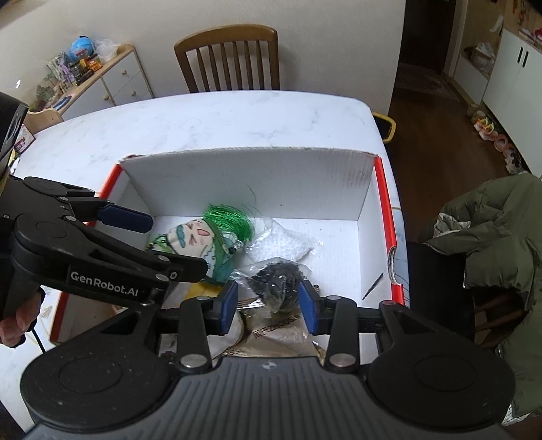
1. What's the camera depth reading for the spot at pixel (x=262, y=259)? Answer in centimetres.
From the viewpoint of this photo, the spot at pixel (x=262, y=259) is 26.6 centimeters away.
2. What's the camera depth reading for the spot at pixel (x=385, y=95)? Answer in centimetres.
From the viewpoint of this photo, the spot at pixel (x=385, y=95) is 105.3 centimeters away.
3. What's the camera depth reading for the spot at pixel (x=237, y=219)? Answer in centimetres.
From the viewpoint of this photo, the spot at pixel (x=237, y=219) is 29.0 centimeters away.
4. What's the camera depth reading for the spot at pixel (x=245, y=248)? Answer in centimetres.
From the viewpoint of this photo, the spot at pixel (x=245, y=248) is 28.4 centimeters away.
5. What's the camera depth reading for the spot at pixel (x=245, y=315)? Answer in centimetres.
From the viewpoint of this photo, the spot at pixel (x=245, y=315) is 20.3 centimeters away.
